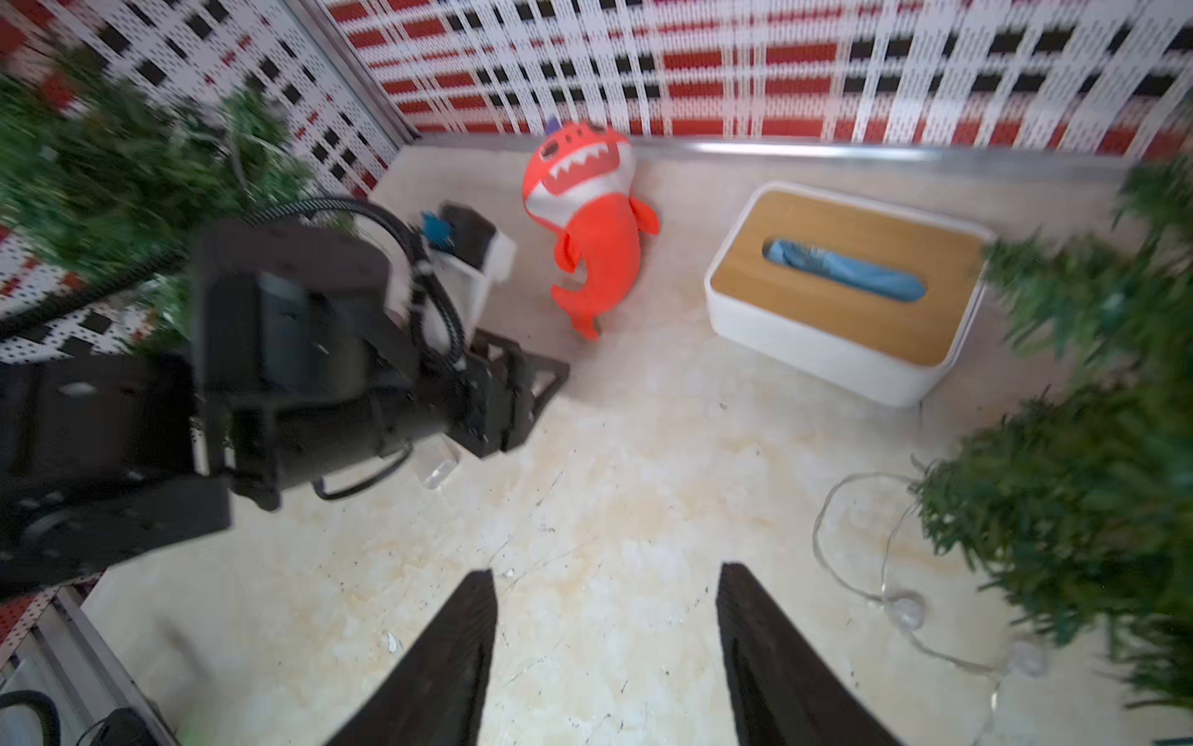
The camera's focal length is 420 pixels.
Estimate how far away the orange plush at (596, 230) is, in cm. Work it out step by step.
Actual size ≈ 18.2 cm
Edges: (566, 126), (618, 302)
Size in the image = √((618 − 566)² + (302 − 126)²) = 184 px
Distance from the camera = focal length × actual size ÷ size in the image = 420 × 18.2 ÷ 184 = 41.5 cm
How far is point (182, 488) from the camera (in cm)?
17.5
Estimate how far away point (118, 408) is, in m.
0.17
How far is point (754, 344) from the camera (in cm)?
37.0
